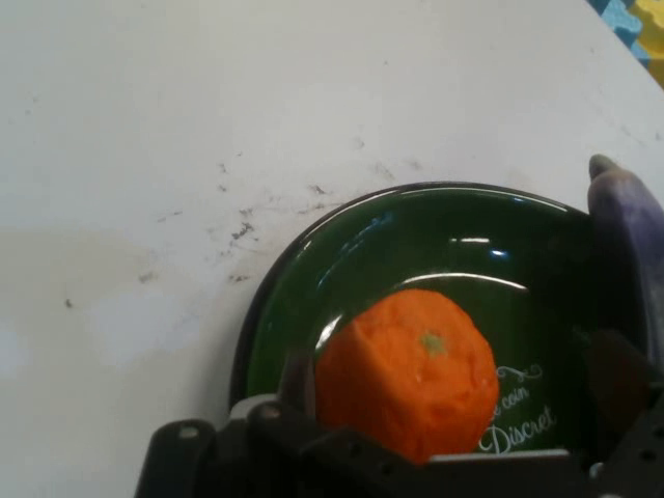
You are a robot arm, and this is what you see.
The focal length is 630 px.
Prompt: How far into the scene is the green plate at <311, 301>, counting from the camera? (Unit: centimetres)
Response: Looking through the camera, the green plate at <311, 301> is about 25.1 cm away.

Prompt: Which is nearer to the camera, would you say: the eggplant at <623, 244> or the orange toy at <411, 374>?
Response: When the eggplant at <623, 244> and the orange toy at <411, 374> are compared by distance to the camera, the closer is the orange toy.

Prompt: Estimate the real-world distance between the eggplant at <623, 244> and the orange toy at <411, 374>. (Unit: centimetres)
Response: The estimated distance from the orange toy at <411, 374> to the eggplant at <623, 244> is 12.5 cm.

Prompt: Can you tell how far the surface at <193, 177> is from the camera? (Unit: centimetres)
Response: The camera sees the surface at <193, 177> at a depth of 30.0 cm.

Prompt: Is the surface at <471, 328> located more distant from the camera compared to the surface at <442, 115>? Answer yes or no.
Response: no

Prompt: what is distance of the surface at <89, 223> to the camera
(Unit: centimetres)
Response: The distance between the lens and the surface at <89, 223> is 26.9 cm.

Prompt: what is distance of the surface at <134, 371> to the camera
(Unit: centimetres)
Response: Along the camera's viewing axis, the surface at <134, 371> is 23.2 cm out.

